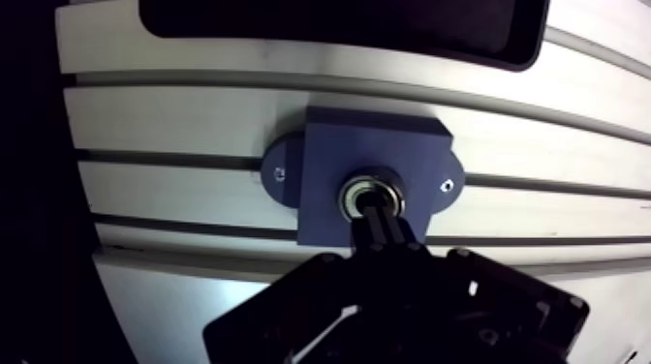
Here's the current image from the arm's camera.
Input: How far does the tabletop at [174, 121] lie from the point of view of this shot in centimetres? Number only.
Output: 19.8
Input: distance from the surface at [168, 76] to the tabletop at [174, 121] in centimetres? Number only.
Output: 2.6
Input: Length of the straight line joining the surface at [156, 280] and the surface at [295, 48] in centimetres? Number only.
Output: 18.4
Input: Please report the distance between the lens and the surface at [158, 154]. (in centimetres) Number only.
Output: 21.5
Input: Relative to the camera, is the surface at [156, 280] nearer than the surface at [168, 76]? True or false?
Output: false
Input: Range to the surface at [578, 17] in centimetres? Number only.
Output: 16.1
